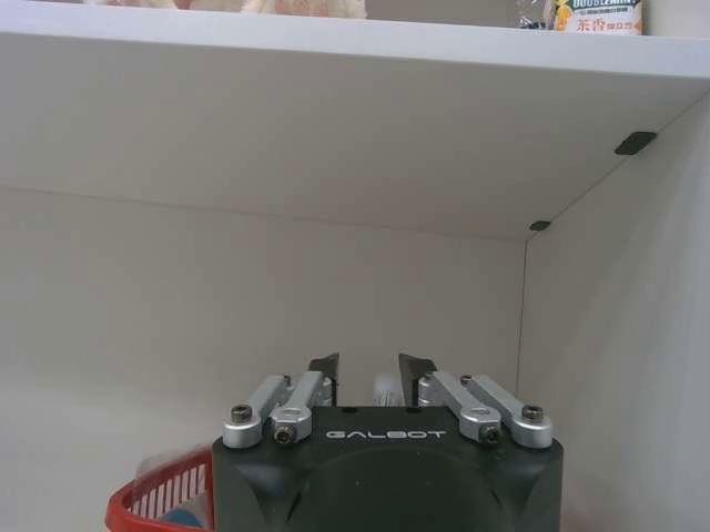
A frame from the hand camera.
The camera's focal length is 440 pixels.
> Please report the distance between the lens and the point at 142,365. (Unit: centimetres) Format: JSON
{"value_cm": 38.4}
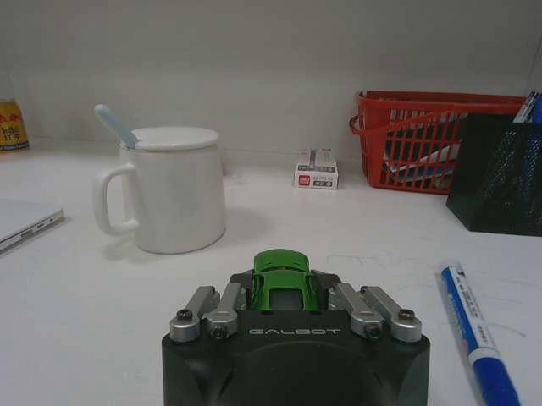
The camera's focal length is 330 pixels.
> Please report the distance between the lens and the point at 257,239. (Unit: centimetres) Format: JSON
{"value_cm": 31.4}
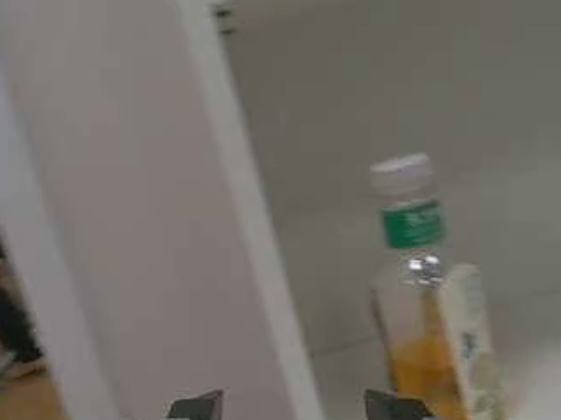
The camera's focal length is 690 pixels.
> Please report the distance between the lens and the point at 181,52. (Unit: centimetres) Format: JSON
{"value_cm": 65.1}
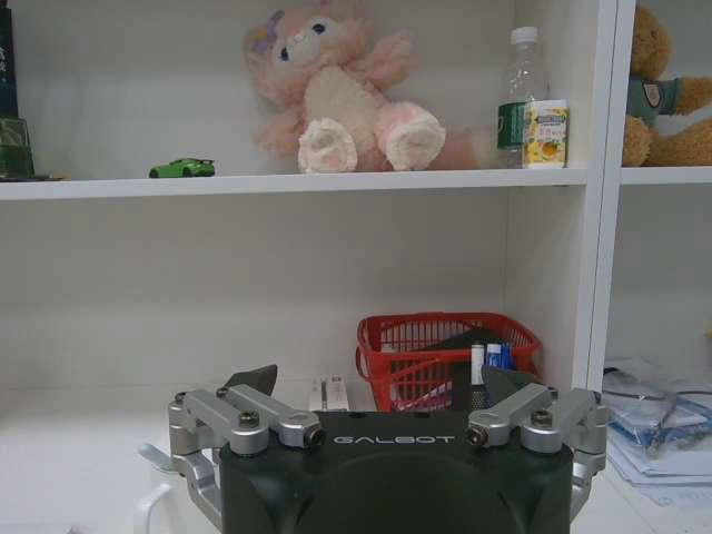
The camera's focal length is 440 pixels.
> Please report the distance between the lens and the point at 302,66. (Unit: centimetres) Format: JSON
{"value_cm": 58.0}
